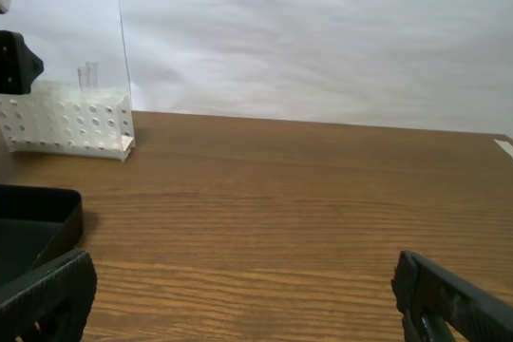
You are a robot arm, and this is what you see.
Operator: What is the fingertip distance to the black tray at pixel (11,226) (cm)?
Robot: 34.6cm
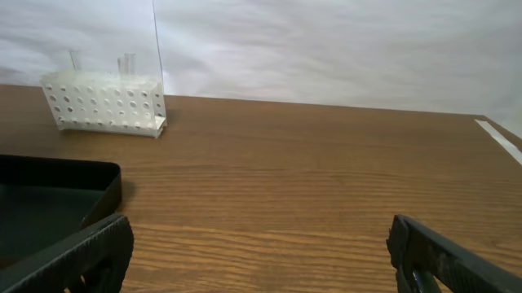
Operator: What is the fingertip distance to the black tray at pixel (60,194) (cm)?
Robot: 34.7cm
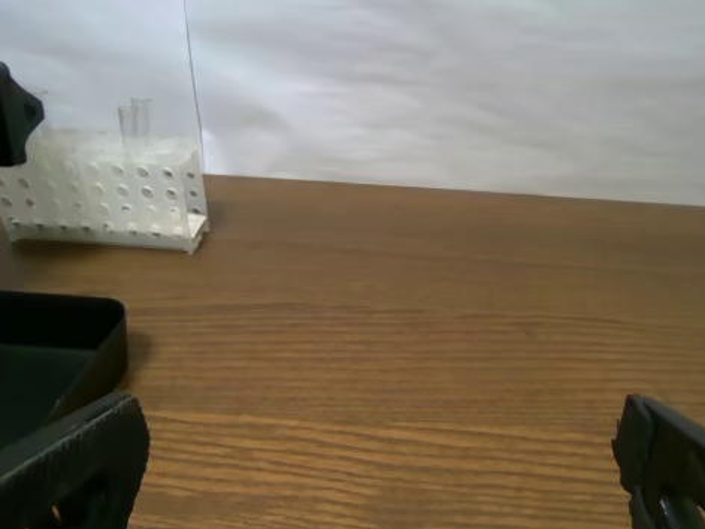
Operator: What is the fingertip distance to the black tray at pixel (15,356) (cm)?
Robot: 34.6cm
